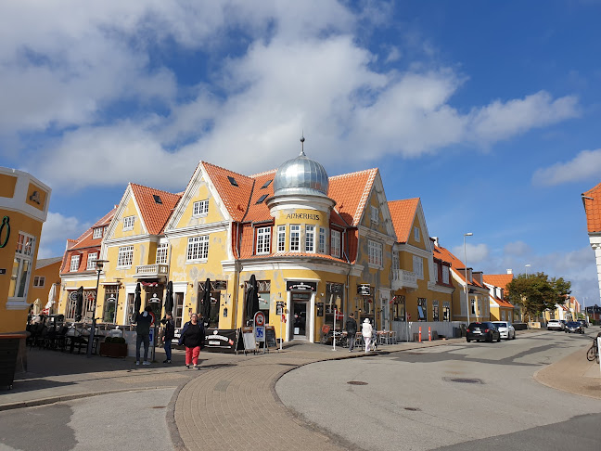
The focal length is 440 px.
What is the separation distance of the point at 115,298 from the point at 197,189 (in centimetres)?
1246

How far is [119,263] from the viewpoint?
127 feet

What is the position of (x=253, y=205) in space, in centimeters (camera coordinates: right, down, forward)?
(-350, -149, 3309)

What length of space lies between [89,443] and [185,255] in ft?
88.8

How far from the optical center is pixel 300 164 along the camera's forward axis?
2892 cm

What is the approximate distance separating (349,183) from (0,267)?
25.6 metres

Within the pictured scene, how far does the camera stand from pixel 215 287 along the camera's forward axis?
30.0 m

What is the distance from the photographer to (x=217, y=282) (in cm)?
3016

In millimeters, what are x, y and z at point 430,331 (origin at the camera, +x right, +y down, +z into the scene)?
(10524, 8576, 35719)

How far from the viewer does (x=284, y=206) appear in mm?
27953

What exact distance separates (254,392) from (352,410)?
9.27ft

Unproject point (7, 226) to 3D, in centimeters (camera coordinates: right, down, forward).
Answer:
(-848, 4, 1282)

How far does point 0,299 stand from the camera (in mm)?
12500

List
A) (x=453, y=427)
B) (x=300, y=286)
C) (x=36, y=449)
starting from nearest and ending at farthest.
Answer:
1. (x=36, y=449)
2. (x=453, y=427)
3. (x=300, y=286)

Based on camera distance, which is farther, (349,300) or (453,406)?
(349,300)

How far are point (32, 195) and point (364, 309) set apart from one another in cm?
2225

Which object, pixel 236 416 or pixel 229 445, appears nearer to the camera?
pixel 229 445

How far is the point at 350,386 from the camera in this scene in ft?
39.3

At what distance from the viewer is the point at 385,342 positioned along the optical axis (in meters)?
29.8

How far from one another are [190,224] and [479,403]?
87.6 ft

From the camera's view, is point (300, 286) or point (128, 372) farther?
point (300, 286)

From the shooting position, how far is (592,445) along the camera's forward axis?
6.71m

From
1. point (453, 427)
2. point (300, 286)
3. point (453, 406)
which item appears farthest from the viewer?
point (300, 286)
